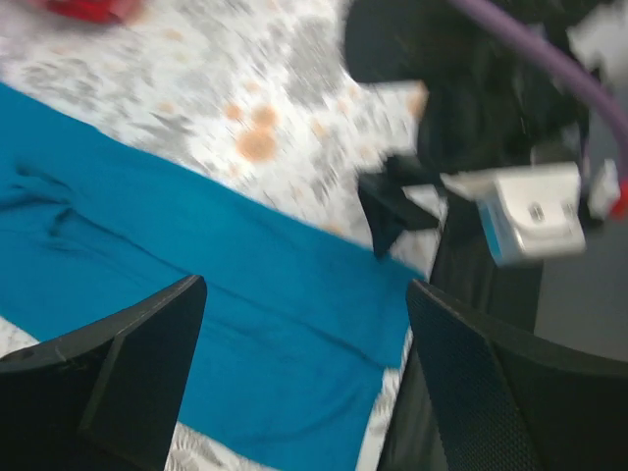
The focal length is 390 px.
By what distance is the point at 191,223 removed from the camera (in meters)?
0.41

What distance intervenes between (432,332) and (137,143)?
426 millimetres

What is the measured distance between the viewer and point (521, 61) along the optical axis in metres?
0.23

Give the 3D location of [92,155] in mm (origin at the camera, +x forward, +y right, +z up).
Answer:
(428, -240, 94)

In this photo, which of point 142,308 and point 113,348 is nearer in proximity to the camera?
point 113,348

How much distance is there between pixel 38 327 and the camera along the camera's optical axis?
363 mm

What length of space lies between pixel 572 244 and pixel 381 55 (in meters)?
0.14

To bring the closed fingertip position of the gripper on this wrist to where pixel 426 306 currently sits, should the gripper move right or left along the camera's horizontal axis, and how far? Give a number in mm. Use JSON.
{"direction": "right", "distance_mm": 40}

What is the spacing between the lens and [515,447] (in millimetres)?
71

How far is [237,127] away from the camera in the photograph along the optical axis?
46.4 cm

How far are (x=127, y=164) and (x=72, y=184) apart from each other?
0.06 meters

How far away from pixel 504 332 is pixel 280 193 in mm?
363

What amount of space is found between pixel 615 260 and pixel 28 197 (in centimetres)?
66.2

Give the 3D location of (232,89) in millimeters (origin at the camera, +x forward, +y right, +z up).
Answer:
(482, -93, 188)

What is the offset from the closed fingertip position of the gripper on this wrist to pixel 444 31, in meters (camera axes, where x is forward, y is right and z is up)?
(0.048, 0.073, 0.125)

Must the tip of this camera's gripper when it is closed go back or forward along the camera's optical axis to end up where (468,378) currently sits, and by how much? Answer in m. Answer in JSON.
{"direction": "back", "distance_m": 0.058}

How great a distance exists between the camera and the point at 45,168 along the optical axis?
418mm

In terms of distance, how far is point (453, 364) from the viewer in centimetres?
10.0

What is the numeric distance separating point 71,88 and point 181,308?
0.47m

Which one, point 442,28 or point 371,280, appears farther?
point 371,280

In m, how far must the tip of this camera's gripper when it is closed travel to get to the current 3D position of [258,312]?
0.25

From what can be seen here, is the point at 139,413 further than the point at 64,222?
No

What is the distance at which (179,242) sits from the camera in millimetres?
402

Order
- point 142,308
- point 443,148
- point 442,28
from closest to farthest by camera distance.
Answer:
1. point 142,308
2. point 442,28
3. point 443,148

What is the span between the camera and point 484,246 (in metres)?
0.44

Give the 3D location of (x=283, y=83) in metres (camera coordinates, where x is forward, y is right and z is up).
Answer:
(0.492, -0.030, 0.199)

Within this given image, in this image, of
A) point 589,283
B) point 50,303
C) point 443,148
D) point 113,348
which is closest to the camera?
point 113,348
